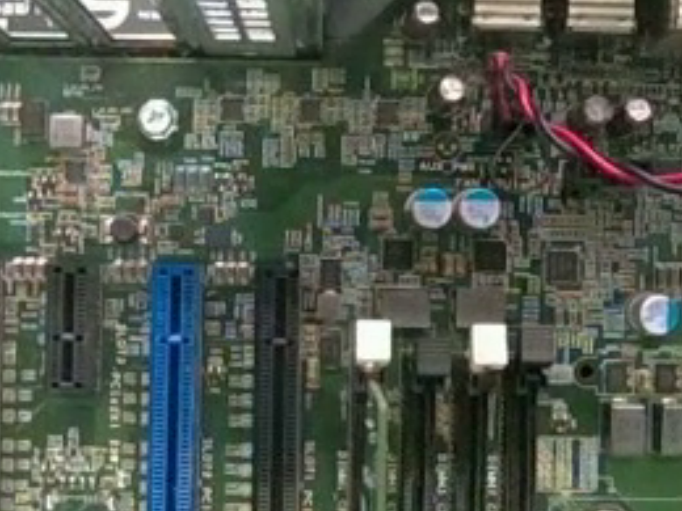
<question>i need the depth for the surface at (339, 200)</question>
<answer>21.3 centimetres</answer>
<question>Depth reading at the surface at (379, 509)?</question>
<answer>21.1 centimetres</answer>
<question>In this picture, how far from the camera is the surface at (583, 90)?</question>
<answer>21.3 centimetres</answer>
